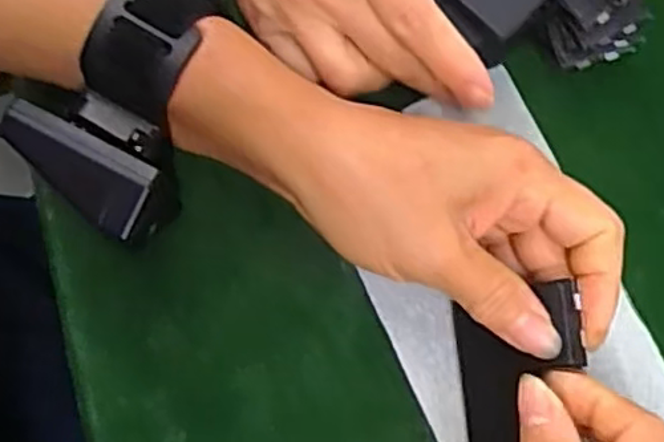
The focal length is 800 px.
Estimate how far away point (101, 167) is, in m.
0.291
